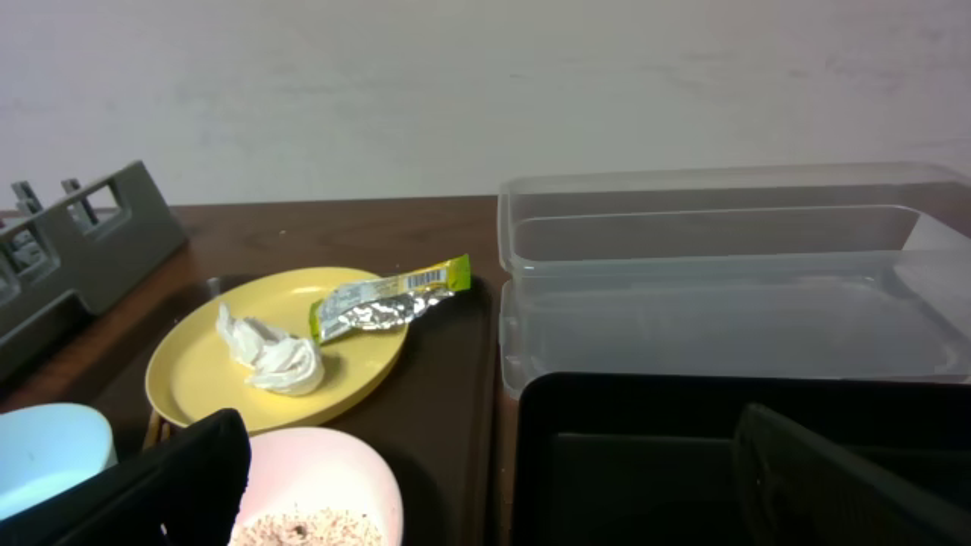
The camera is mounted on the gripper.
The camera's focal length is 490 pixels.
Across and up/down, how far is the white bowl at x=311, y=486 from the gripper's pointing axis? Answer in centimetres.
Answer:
In gripper coordinates, pointing the fingers straight at the white bowl at x=311, y=486 calls for a shift of 8.9 cm to the left and 13.8 cm down.
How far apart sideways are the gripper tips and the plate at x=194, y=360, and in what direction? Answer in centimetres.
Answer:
The lateral offset of the plate at x=194, y=360 from the gripper fingertips is 21.3 cm to the left.
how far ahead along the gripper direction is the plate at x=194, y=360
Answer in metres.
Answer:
Only counting the approach direction, the plate at x=194, y=360 is forward of the fingertip plane by 0.228 m.
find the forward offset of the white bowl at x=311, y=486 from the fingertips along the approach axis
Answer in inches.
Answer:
In the gripper's forward direction, the gap from the tips to the white bowl at x=311, y=486 measures 4.5 in.
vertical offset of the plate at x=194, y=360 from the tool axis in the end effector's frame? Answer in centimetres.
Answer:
For the arm to point straight at the plate at x=194, y=360, its up/down shift in gripper coordinates is 13.9 cm down.
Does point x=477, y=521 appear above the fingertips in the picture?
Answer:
No.
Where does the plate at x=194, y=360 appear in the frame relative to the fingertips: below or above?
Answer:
In the frame, the plate at x=194, y=360 is above the fingertips.
